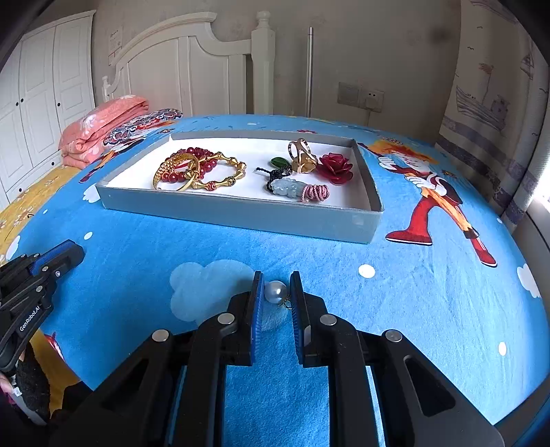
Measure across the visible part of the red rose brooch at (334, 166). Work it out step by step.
Actual span ≈ 4.2 cm
Edges: (319, 157), (351, 178)
Span in pixels = √((351 - 319)² + (178 - 157)²) = 38 px
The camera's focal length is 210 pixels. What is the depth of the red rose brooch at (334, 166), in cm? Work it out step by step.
Depth = focal length · actual span / span in pixels = 210 · 4.2 / 38 = 23.2 cm
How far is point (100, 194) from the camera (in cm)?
17.9
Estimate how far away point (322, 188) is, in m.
0.181
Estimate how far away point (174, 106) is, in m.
0.925
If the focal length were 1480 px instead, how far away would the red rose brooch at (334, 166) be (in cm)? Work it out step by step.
Depth = focal length · actual span / span in pixels = 1480 · 4.2 / 38 = 163.6 cm
